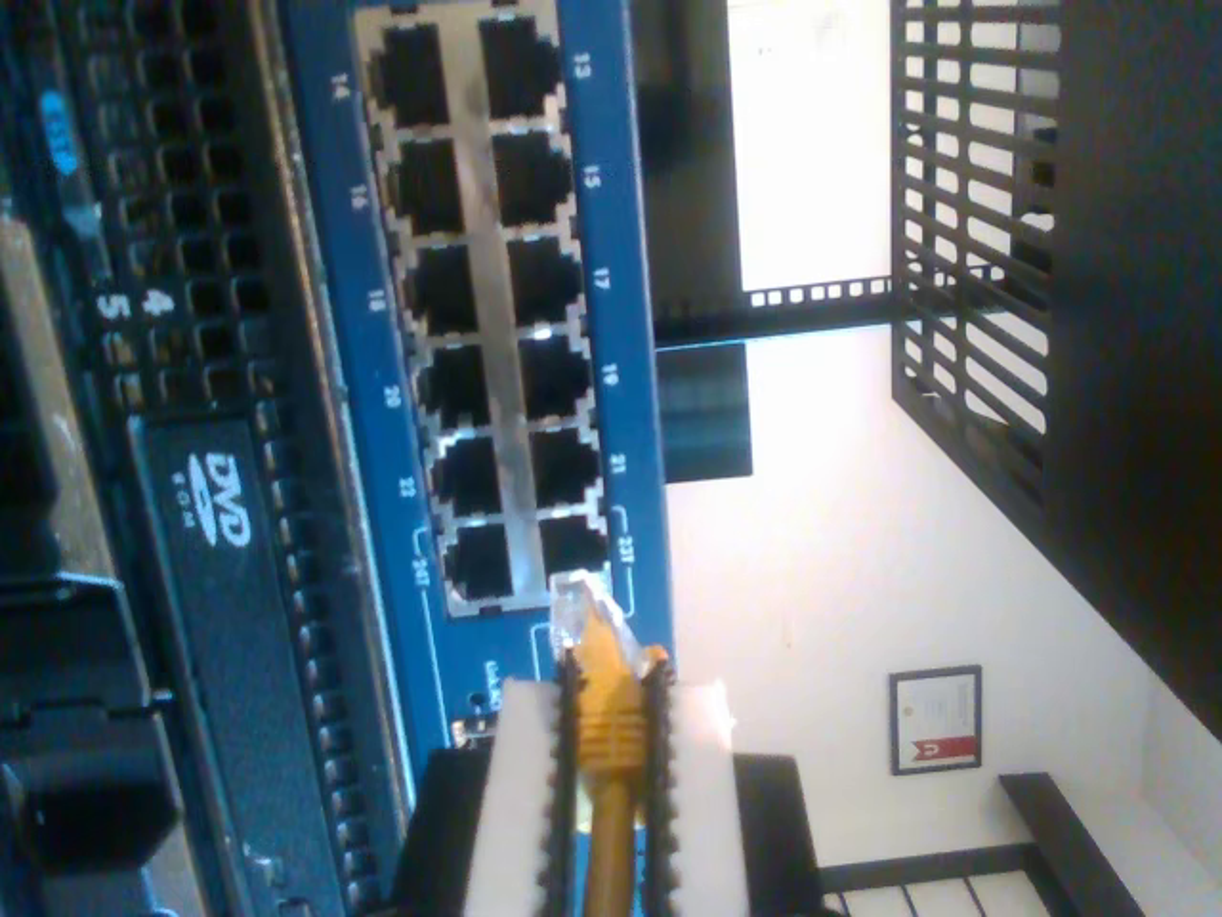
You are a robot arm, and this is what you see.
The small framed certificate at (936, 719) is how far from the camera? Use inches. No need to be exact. It's 150 in away.
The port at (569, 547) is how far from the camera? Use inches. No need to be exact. It's 7 in away.
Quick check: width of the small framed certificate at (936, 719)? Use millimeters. Around 296 mm, I'd say.
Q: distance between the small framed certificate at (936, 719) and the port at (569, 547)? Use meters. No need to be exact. Best guess: 3.88 m.
